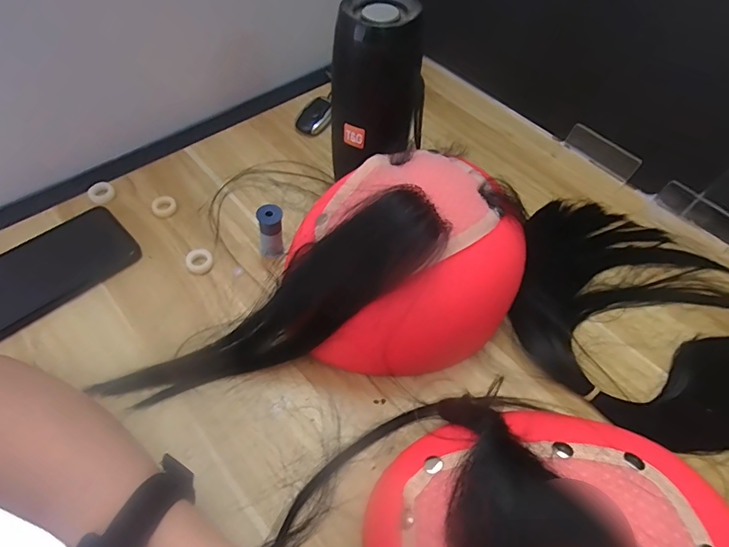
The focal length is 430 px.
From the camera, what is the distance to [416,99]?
347 millimetres

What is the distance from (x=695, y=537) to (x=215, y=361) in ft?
0.932

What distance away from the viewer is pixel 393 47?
316 millimetres

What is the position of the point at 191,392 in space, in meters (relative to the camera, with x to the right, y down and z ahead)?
(-0.133, 0.090, 0.319)

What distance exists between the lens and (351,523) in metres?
0.285

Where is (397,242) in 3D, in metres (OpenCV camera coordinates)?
(0.020, -0.019, 0.268)

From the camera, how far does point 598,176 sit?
50.4 cm

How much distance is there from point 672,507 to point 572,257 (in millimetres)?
273

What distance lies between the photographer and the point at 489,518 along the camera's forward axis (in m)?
0.199

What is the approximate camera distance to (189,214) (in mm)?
412

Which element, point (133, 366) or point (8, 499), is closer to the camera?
point (8, 499)

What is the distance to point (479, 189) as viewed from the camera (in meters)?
0.299

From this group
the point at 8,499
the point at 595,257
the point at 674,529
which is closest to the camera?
the point at 674,529

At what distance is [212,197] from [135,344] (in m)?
0.167

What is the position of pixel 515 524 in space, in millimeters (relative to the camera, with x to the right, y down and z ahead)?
(66, 111, 196)

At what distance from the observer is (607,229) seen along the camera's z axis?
462 mm

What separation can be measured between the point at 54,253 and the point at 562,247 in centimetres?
49.2

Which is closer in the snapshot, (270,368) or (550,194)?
(270,368)

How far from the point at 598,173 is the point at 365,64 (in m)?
0.324

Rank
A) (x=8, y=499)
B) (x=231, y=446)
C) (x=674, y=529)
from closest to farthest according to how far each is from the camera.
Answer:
(x=674, y=529) < (x=8, y=499) < (x=231, y=446)

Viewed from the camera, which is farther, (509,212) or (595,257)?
(595,257)

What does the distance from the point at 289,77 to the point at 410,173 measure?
30.9cm

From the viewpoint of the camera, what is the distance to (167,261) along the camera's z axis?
37.9 centimetres
